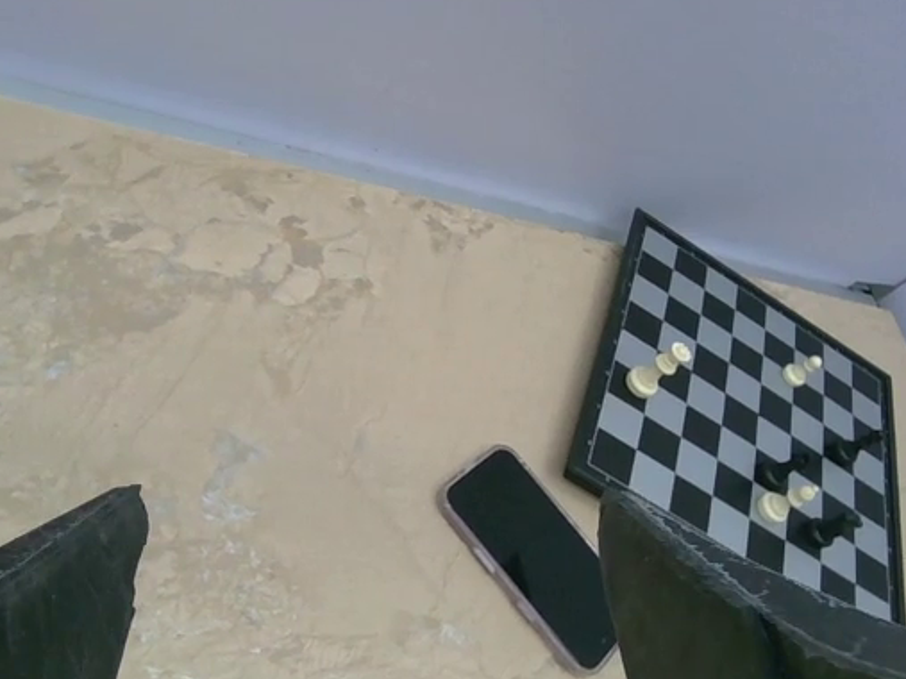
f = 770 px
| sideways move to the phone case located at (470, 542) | 1.8 inches right |
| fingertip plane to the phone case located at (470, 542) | 6.7 inches |
